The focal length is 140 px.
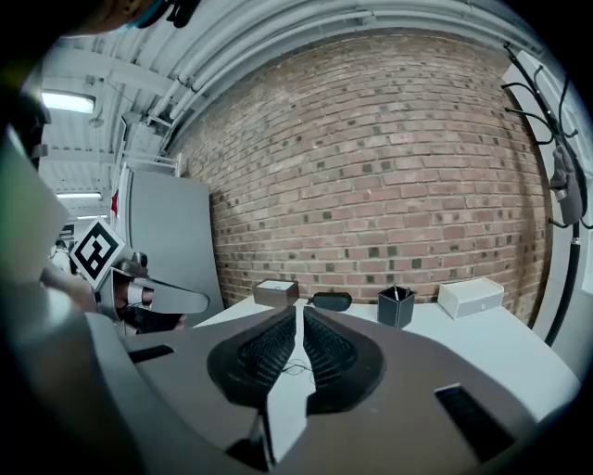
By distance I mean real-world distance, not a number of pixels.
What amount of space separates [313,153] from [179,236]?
33.39 inches

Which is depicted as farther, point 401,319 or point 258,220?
point 258,220

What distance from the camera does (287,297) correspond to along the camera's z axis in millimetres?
595

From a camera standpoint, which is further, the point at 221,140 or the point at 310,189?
the point at 221,140

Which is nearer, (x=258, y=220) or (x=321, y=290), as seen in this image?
(x=321, y=290)

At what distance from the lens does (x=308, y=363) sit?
0.302m

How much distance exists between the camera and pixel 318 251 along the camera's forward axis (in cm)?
64.3

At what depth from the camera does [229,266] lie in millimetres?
916

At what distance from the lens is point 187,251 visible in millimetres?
699

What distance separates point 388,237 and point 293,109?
82.3 cm

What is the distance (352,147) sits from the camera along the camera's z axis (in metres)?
0.532

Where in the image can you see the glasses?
(297, 371)

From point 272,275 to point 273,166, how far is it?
1.952ft

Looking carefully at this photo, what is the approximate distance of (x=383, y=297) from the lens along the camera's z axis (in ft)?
1.280

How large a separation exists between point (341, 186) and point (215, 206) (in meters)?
0.876

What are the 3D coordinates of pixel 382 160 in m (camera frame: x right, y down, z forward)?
(0.349, -0.330, 0.492)

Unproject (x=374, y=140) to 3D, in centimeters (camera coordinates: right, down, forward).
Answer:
(32.7, -42.4, 48.9)

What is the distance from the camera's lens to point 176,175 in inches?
40.31
